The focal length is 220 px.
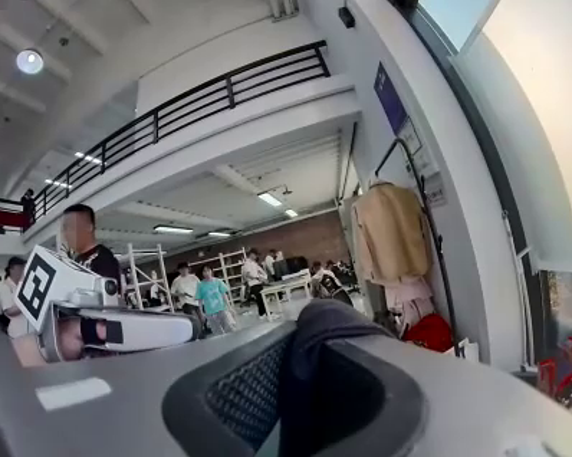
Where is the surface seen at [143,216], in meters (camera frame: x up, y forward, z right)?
(0.225, 4.191, -3.004)

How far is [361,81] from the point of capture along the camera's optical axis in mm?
1730

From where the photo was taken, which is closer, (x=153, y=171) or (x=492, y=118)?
(x=492, y=118)

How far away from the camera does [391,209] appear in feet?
5.014

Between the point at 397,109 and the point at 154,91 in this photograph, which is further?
the point at 154,91

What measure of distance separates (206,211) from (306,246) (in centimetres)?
283.0

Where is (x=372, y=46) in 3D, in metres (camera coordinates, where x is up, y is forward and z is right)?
(1.305, 1.188, 0.600)

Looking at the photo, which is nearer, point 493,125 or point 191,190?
point 493,125

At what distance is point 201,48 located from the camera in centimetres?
305.1

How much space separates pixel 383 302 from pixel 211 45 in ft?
15.043

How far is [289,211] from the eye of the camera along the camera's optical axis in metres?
6.143

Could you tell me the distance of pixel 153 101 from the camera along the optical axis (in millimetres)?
3166

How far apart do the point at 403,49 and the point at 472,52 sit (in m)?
0.427

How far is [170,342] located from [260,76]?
3.319 m

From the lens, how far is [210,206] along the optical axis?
504.6 cm

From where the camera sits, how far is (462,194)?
35.33 inches

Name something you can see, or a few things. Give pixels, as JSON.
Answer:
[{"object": "dark strap", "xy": [318, 347]}]

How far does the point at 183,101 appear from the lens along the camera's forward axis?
2.903 meters
